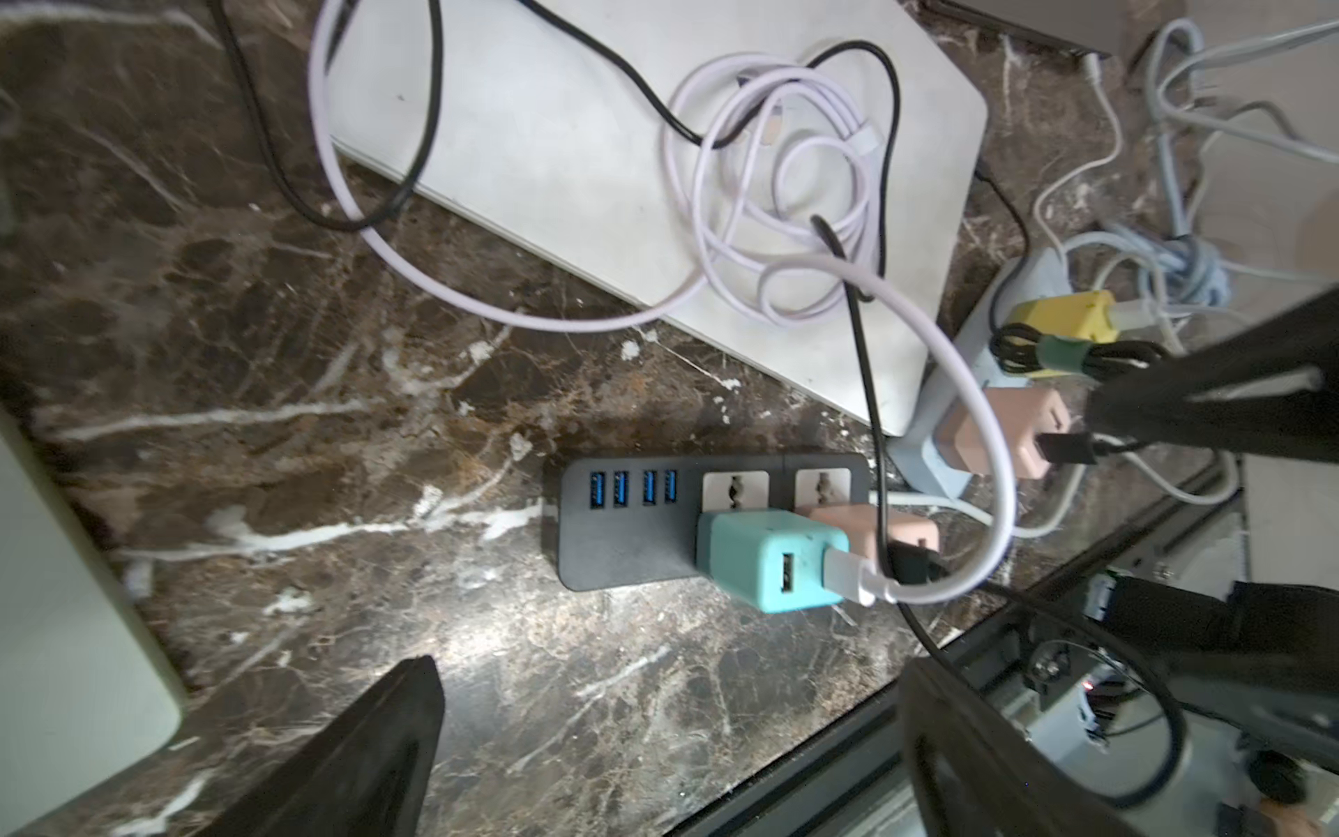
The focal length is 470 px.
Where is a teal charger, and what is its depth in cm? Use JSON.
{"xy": [760, 550], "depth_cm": 15.9}
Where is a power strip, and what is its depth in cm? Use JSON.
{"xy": [630, 501], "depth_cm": 18.6}
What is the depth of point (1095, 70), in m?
0.350
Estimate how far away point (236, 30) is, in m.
0.155
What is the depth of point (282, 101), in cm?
16.1
